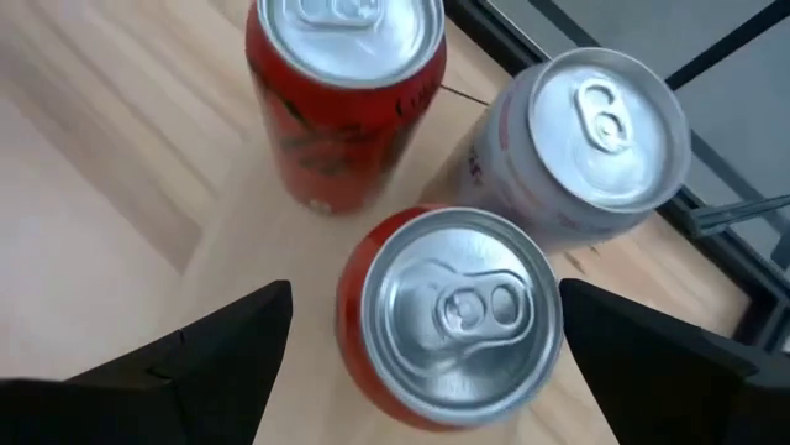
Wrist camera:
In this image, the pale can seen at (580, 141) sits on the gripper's right.
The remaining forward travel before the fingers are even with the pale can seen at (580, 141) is 24 millimetres.
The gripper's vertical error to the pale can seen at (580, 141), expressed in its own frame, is 37 millimetres up.
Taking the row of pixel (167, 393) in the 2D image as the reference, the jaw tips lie above it.
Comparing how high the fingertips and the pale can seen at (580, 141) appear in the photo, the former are lower.
